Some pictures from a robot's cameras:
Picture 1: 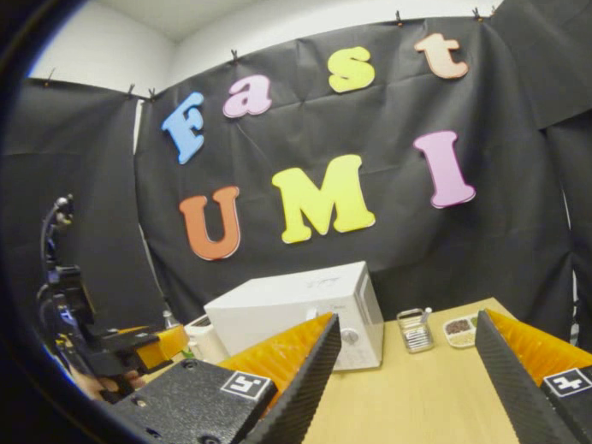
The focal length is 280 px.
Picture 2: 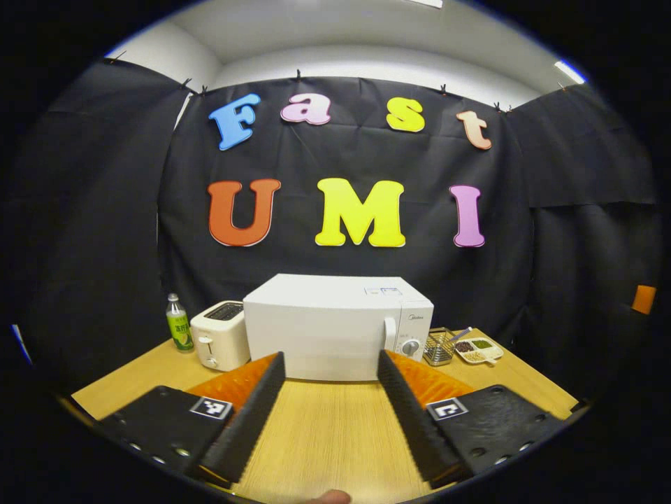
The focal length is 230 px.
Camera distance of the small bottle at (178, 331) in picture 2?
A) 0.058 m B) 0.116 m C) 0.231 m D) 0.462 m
D)
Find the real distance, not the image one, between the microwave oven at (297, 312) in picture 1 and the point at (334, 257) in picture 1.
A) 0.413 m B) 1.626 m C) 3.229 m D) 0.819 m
A)
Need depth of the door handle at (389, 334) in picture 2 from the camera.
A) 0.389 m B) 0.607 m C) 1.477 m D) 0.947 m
A)
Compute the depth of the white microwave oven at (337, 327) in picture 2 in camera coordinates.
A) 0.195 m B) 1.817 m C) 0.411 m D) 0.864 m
C)
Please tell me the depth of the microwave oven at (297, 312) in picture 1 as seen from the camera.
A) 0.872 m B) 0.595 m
B)
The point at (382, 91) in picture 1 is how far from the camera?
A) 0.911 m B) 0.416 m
A)
